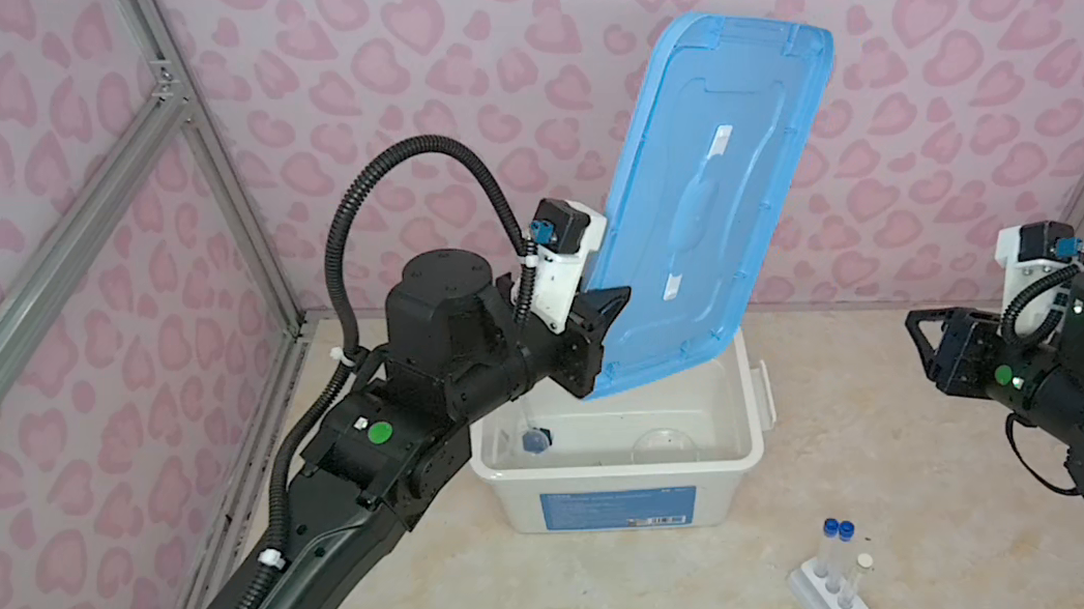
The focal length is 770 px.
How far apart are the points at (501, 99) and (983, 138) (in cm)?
64.4
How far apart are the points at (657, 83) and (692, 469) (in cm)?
42.6
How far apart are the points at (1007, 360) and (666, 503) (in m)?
0.42
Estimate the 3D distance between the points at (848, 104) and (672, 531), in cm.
59.9
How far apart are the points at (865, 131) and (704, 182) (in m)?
0.48
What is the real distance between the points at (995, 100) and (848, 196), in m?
0.22
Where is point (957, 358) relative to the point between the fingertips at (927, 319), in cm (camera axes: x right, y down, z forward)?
-1.6, 3.9, -10.1
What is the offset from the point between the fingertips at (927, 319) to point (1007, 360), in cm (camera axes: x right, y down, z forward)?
1.7, 4.0, -11.4
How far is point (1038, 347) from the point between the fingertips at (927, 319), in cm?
12.9
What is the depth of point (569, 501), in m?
0.90
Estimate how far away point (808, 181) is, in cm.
109.3
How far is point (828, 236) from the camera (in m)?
1.16
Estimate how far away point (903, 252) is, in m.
1.18
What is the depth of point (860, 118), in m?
1.02
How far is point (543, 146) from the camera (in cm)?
104.9
